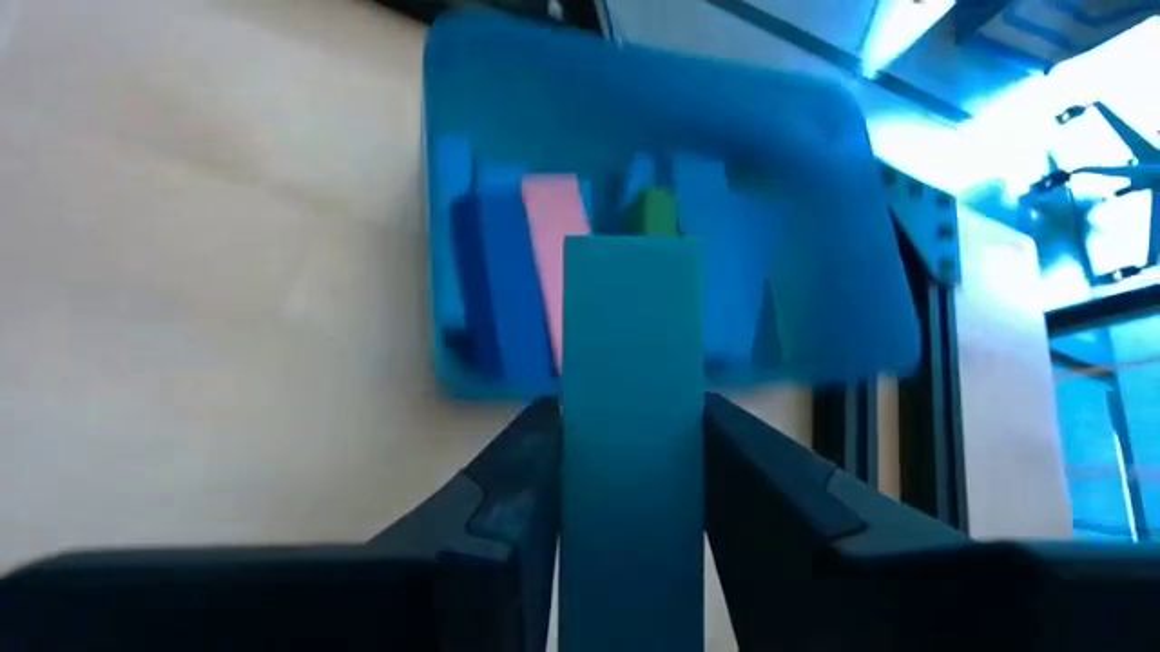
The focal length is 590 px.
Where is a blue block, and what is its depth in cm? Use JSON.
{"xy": [493, 241], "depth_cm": 21.0}
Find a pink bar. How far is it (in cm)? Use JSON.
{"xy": [553, 201], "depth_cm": 23.0}
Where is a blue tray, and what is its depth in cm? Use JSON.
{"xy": [557, 100], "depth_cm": 22.9}
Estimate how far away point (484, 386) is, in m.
0.195
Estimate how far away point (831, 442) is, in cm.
27.0
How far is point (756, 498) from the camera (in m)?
0.078
